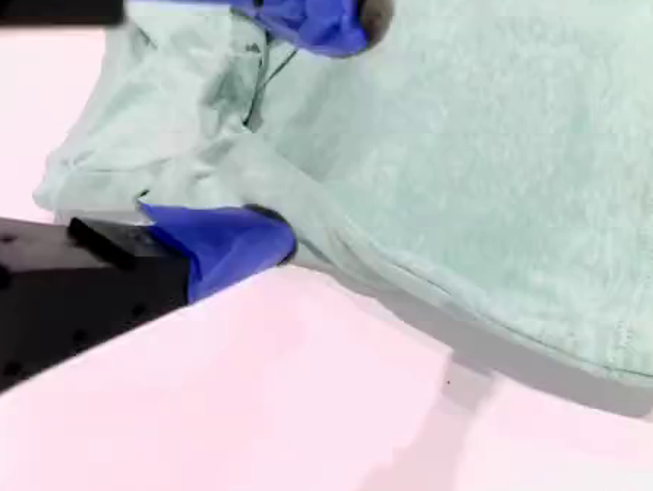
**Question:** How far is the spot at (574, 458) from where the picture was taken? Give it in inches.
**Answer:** 6.1 inches.

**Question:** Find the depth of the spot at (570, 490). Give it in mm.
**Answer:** 155 millimetres.

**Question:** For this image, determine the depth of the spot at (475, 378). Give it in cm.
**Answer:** 17.4 centimetres.

